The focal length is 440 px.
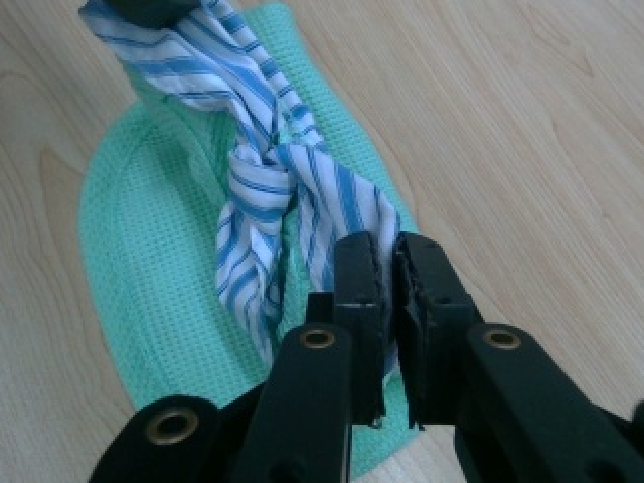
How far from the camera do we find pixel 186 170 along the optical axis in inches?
7.12

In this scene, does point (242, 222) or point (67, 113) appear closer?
point (242, 222)

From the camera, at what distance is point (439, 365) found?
0.072 metres

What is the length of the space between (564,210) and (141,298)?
195mm

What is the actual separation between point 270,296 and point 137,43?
79mm

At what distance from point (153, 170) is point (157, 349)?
7.1cm

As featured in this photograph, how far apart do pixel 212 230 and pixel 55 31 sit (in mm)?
123

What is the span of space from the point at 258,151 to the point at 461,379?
0.066 meters

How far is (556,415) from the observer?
51 mm

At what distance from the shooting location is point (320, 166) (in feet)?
0.312

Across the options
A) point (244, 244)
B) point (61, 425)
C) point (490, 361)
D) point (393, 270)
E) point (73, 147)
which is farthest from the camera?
point (73, 147)

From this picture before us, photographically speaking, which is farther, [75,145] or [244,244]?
[75,145]

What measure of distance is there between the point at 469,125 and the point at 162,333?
0.173 m

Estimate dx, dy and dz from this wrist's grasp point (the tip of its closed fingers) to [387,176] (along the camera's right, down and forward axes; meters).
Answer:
(0.014, -0.036, 0.086)

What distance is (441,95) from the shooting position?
225 millimetres

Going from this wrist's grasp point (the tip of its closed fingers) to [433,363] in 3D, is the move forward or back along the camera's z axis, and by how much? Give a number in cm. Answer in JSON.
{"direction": "back", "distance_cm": 3.9}

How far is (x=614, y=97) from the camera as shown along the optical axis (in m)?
0.246

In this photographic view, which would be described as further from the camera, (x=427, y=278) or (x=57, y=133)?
(x=57, y=133)

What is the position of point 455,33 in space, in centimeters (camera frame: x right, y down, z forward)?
(7.7, -11.9, 24.5)

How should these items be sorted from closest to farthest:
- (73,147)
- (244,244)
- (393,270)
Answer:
(393,270) → (244,244) → (73,147)

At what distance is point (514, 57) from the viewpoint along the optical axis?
24.5 centimetres

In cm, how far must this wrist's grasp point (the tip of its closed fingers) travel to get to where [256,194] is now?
3.6

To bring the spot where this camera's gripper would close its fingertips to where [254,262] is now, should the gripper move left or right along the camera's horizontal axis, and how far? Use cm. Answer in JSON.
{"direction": "left", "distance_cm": 3.2}

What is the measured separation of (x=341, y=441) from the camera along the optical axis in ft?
0.163

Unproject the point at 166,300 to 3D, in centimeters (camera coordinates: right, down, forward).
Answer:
(-5.6, 2.2, 16.2)

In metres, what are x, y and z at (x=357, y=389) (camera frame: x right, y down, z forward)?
(0.006, 0.025, 0.074)

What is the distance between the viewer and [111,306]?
0.521 ft
